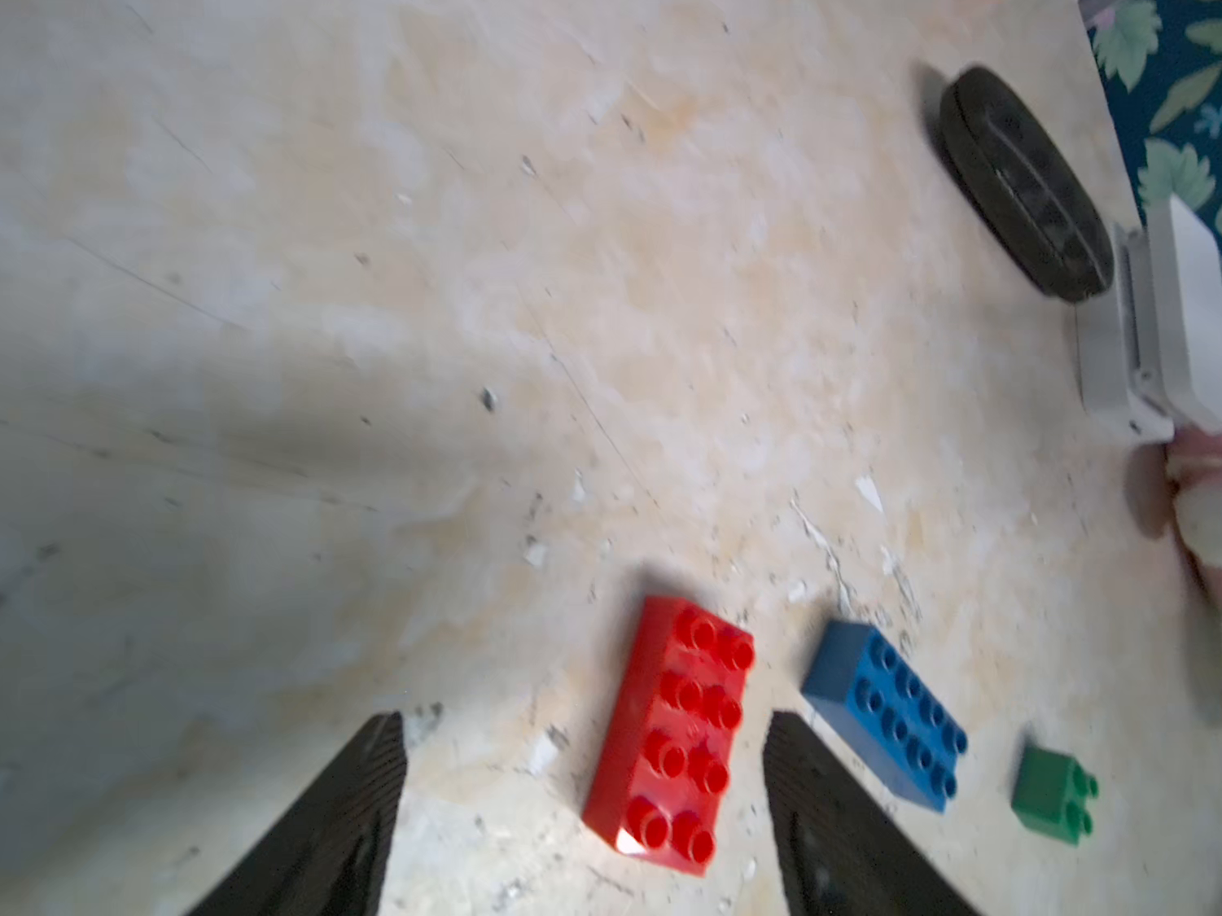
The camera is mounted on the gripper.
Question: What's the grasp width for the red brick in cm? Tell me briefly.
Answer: It's about 3.6 cm across.

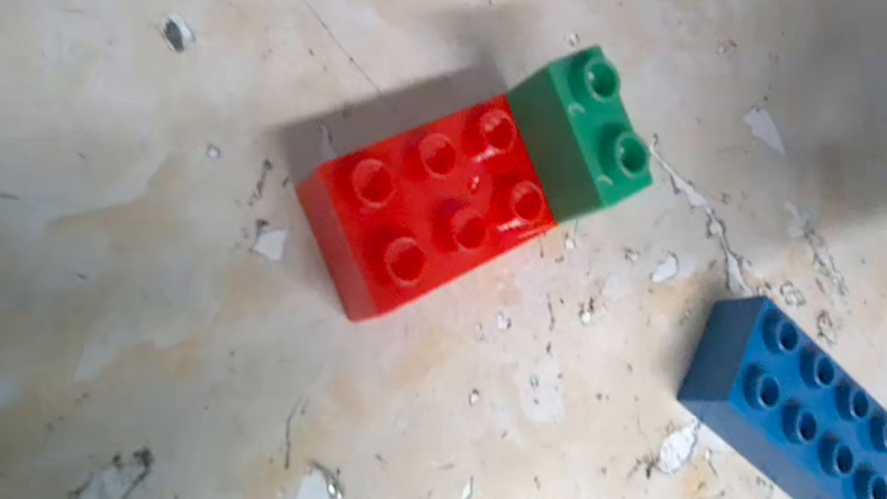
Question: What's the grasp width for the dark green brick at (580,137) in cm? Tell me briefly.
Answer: It's about 2.3 cm across.

